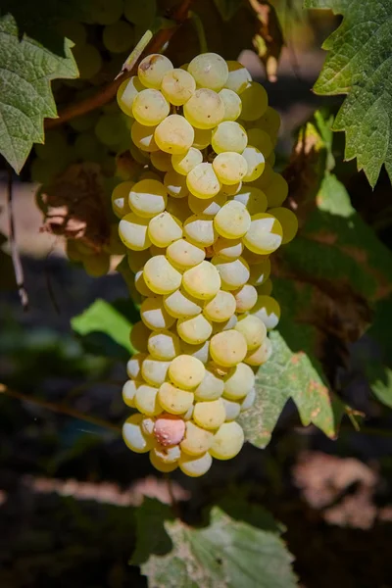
Measured side to side, is the bunch of grapes seen at (200, 256) larger than 10 centimetres?
Answer: No
Determine the physical width of the single round grape seen at (204, 109). Use centimeters.
Answer: 1.5 centimetres wide.
What would a ruler say the bunch of grapes seen at (200, 256) is, lengthwise (centimeters)?
Answer: 16.7 centimetres, roughly.
Need the thin twig seen at (14, 244)'s length. Use centimeters.
Answer: Roughly 7.0 centimetres at its longest.
What's the minimum gripper opening that fits around the thin twig seen at (14, 244) (centimeters)?
Answer: Somewhere near 0.3 centimetres.
